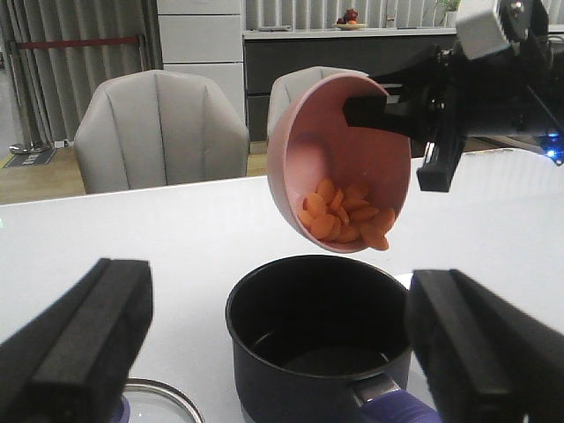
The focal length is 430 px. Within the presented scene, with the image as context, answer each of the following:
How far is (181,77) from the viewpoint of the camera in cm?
133.2

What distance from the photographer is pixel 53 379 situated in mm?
69

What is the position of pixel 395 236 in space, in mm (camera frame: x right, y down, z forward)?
(177, 70, 683)

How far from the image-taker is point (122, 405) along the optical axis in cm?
32.4

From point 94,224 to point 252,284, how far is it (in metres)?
0.41

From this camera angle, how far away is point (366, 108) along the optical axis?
33.4cm

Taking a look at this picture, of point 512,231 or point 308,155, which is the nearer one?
point 308,155

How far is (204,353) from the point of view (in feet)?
1.46

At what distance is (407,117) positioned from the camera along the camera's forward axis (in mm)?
314

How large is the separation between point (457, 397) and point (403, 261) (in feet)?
1.83

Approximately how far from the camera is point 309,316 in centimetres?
47.3

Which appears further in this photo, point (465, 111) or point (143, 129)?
point (143, 129)

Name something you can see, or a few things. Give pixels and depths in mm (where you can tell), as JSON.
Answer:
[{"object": "ham", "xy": [344, 217], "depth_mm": 351}, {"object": "glass lid", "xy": [158, 400]}]

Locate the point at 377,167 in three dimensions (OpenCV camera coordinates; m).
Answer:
(0.080, -0.020, 0.364)

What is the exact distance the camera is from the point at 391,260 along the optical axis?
2.024 ft

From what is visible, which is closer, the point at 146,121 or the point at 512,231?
the point at 512,231

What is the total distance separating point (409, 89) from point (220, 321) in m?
0.32

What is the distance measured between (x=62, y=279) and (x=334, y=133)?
1.408ft
